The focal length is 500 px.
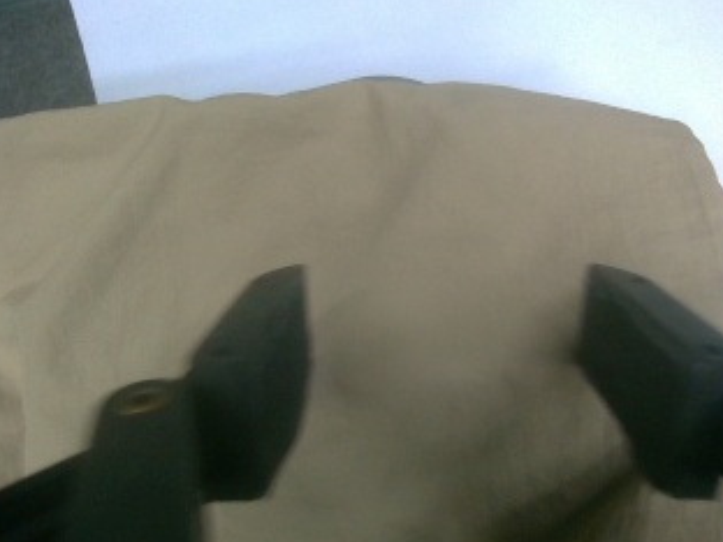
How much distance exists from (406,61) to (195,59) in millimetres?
111

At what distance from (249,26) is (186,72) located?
1.64 inches

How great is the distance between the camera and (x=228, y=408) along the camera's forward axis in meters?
0.071

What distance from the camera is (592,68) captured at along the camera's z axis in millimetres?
265

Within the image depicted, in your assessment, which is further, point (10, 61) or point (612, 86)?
point (10, 61)

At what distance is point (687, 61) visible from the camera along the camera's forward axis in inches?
10.45

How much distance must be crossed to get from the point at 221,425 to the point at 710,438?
6.9cm

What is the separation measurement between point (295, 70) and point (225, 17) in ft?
0.161

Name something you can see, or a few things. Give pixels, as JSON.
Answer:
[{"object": "trousers", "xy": [404, 223]}]

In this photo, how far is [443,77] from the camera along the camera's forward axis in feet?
0.868

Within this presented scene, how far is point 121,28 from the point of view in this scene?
0.892 feet

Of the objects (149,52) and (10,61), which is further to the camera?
(10,61)

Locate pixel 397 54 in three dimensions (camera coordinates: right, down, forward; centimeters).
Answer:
(2.0, -11.6, 26.7)

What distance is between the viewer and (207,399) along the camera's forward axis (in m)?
0.071

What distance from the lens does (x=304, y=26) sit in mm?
271

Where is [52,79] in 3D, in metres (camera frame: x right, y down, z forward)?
(-0.602, -0.374, 1.014)

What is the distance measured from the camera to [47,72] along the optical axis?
1.017 metres
